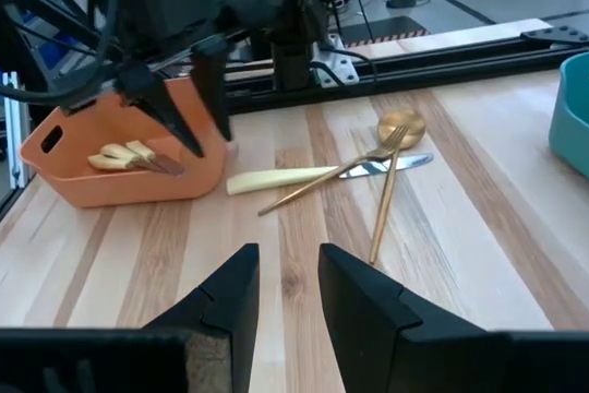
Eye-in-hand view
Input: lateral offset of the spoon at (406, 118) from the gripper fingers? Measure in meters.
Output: right: 0.153 meters
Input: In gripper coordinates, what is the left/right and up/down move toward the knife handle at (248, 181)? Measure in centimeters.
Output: left: 2.0 centimeters; down: 6.1 centimeters
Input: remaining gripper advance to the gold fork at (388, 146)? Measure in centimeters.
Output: 28.4 centimeters
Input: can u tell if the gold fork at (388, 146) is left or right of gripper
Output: right
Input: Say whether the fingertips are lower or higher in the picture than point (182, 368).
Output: higher
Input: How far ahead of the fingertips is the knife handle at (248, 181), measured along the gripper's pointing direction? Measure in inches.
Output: 10.3 inches
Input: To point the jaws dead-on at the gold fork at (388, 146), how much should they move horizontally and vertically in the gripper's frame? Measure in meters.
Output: right: 0.133 meters; down: 0.028 meters
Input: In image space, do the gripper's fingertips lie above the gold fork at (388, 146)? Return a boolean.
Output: false
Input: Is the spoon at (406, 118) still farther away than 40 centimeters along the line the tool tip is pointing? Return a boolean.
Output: false
